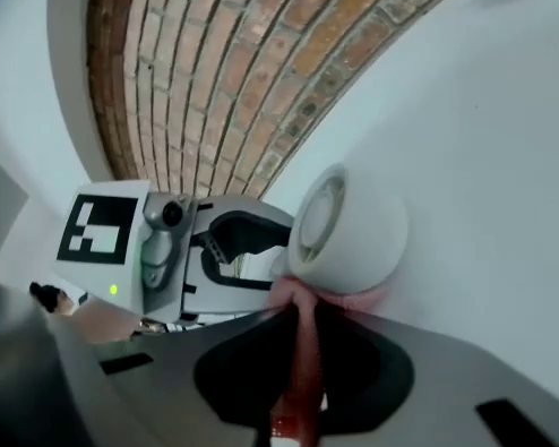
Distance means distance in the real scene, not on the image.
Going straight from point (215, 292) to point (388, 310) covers 11 centimeters.
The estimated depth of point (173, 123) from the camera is 41 centimeters.
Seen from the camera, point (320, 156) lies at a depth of 25 centimeters.
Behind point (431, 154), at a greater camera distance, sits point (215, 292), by 4 centimeters.
